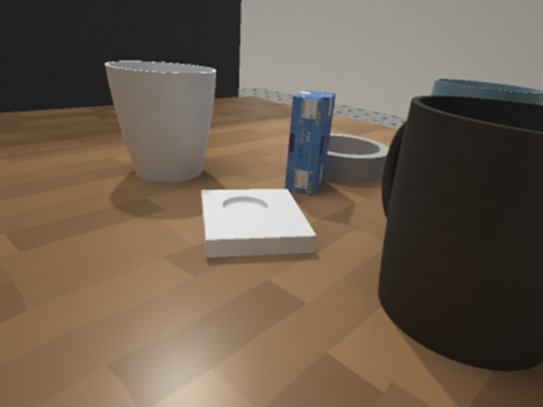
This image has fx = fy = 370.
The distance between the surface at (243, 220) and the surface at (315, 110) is 11 cm.
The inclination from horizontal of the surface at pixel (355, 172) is 90°.
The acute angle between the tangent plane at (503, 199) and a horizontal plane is 89°.
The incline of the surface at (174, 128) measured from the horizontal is 81°.
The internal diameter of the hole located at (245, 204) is 3 cm.
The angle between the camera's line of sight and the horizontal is 23°.
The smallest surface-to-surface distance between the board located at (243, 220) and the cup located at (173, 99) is 5 cm.
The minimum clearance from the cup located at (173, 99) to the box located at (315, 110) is 7 cm.
